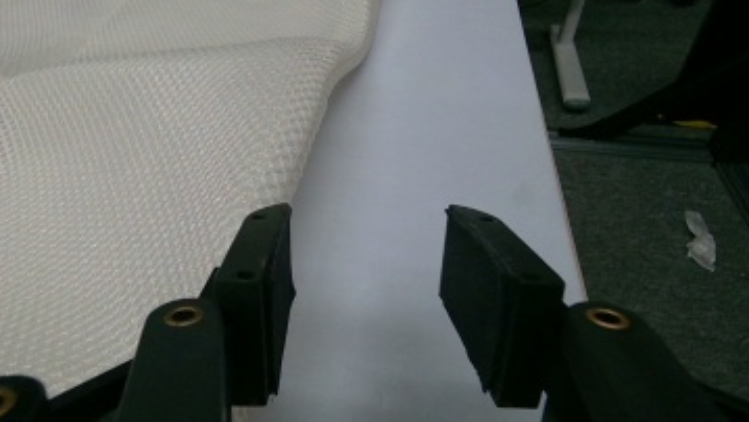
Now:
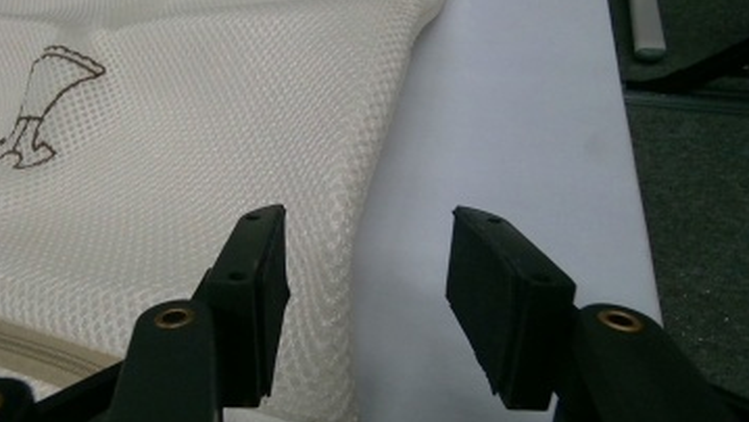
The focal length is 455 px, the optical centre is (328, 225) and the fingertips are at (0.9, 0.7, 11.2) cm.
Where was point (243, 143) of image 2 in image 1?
[138, 201]
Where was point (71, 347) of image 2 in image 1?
out of view
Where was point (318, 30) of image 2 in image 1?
[225, 77]
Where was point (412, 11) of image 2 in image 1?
[328, 58]
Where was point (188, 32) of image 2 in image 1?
[89, 80]
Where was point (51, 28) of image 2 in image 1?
out of view
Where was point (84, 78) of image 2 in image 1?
out of view
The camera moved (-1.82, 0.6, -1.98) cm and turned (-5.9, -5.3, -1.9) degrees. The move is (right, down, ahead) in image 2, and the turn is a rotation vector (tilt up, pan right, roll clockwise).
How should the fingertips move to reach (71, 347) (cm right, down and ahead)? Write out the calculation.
Match in image 1: out of view, so can't triangulate
Estimated depth: about 14.5 cm
Right of the camera = (x - centre x) * depth / focal length = (71 - 328) * 14.5 / 455 = -8.2 cm
Down from the camera = (y - centre y) * depth / focal length = (347 - 225) * 14.5 / 455 = 3.9 cm
Offset = (right, down, depth) - fingertips = (-8.2, 3.9, 14.5) - (0.9, 0.7, 11.2) = (-9.1, 3.2, 3.3) cm
Between the fingers? no
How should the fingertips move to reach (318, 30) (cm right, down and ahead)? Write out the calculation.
Match in image 1: (225, 77)
Lens distortion: small
Corrected for the turn = (225, 77) rotated by (5.9, 5.3, 1.9) degrees = (271, 23)
Shift in x = 271 - 318 = -47 px
Pixels from centre = 271 - 328 = -57 px
Depth = (focal length * move right - pixels from centre * move ahead) / shift = (455 * (-1.82) - (-57) * (-1.98)) / (-47) = (-828.1 - 112.86) / (-47) = -940.96 / (-47) = 20.0 cm
Right of the camera = (x - centre x) * depth / focal length = (318 - 328) * 20.0 / 455 = -0.4 cm
Down from the camera = (y - centre y) * depth / focal length = (30 - 225) * 20.0 / 455 = -8.6 cm
Offset = (right, down, depth) - fingertips = (-0.4, -8.6, 20.0) - (0.9, 0.7, 11.2) = (-1.3, -9.3, 8.8) cm
Between the fingers? no
